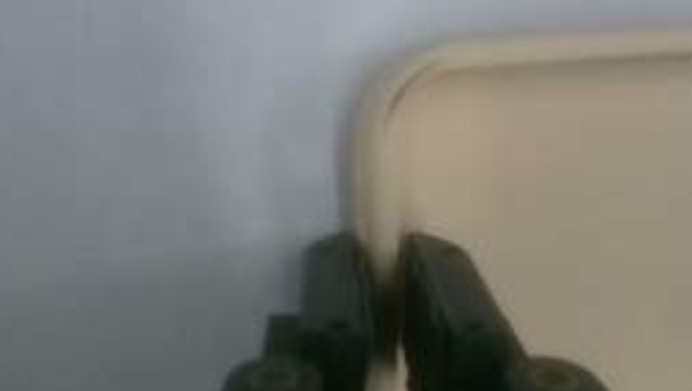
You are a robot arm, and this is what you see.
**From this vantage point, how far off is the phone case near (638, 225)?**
Approximately 0.115 m.

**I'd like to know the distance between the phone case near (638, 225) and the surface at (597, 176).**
They're about 0.018 m apart.

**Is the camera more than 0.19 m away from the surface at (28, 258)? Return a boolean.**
false

